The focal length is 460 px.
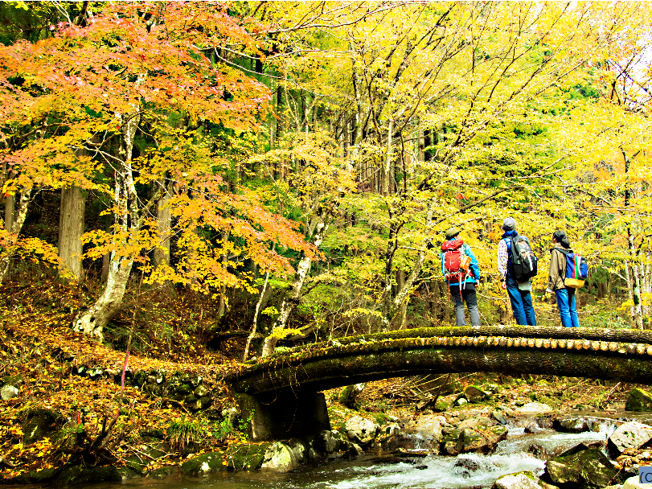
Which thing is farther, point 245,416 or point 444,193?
point 444,193

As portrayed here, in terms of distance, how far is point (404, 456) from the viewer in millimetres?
8471

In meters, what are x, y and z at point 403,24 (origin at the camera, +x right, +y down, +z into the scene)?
(2.04, -5.79, 12.14)

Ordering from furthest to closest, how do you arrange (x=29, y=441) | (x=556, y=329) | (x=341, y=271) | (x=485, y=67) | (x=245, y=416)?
(x=485, y=67) → (x=341, y=271) → (x=245, y=416) → (x=29, y=441) → (x=556, y=329)

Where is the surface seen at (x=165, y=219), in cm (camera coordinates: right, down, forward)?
(-443, -70, 1307)

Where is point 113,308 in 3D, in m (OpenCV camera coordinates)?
(-4.53, 1.37, 10.18)

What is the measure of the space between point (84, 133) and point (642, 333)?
813 cm

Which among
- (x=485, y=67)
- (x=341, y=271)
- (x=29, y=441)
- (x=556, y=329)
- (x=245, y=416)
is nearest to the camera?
(x=556, y=329)

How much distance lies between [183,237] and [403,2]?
6676 mm

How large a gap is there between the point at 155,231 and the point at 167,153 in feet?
5.45

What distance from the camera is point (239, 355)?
13.5 m

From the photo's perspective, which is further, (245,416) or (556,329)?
(245,416)

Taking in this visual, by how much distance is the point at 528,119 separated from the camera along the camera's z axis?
12.2 m

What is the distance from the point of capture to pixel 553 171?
1241 cm

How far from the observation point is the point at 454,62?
14.5 m

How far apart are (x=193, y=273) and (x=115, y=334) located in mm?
3747

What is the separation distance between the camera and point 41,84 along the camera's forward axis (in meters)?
6.35

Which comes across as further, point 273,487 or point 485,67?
point 485,67

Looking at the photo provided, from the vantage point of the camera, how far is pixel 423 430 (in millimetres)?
9910

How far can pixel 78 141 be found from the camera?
7706 mm

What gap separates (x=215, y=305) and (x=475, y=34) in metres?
11.0

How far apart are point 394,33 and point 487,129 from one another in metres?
3.61

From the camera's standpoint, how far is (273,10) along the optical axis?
11.1 metres
